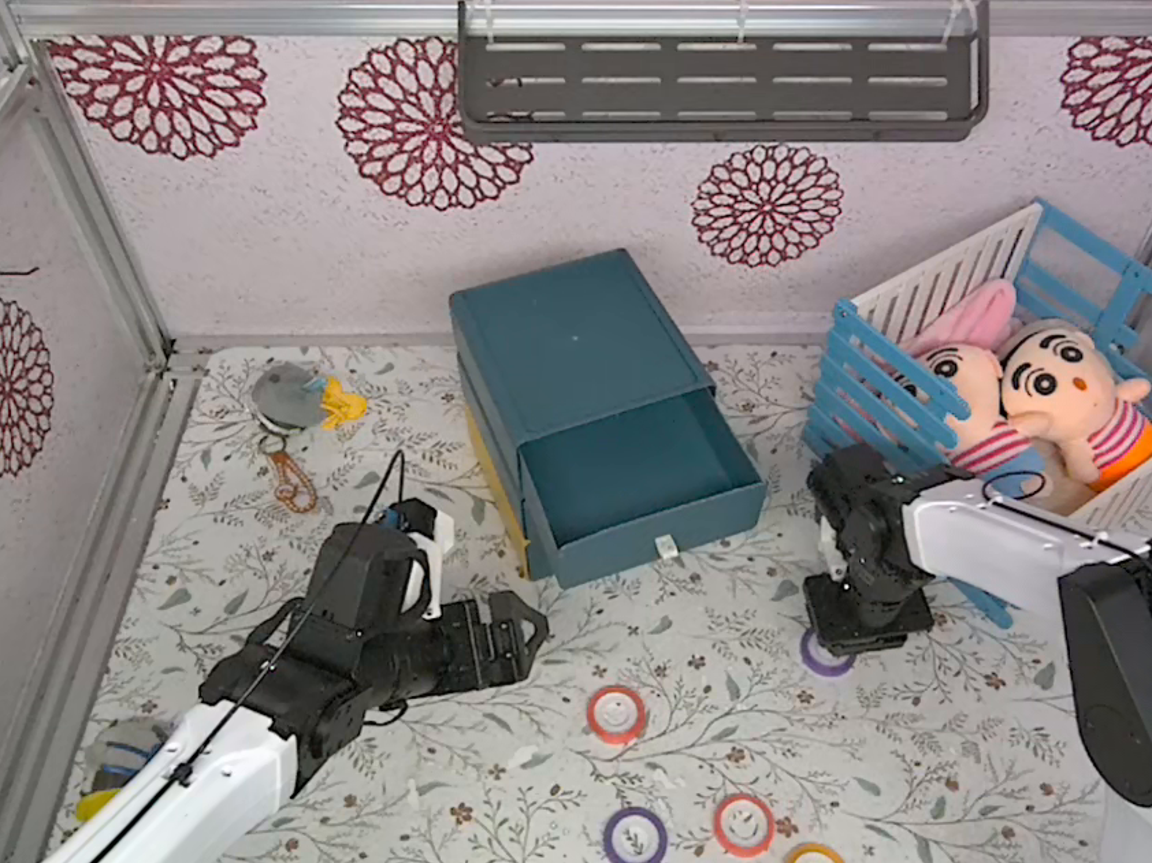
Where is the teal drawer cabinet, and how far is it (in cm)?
(602, 431), 86.4 cm
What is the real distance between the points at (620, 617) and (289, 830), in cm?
35.5
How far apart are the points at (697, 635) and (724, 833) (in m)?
0.193
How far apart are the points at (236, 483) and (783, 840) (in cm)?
67.1
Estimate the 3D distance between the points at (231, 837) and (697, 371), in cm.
53.8
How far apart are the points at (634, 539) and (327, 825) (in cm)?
36.8
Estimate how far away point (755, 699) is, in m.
0.949
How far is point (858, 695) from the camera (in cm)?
95.1
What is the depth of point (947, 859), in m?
0.856
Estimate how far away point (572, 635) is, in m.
0.991
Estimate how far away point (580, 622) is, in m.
0.998
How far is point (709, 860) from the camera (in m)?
0.855
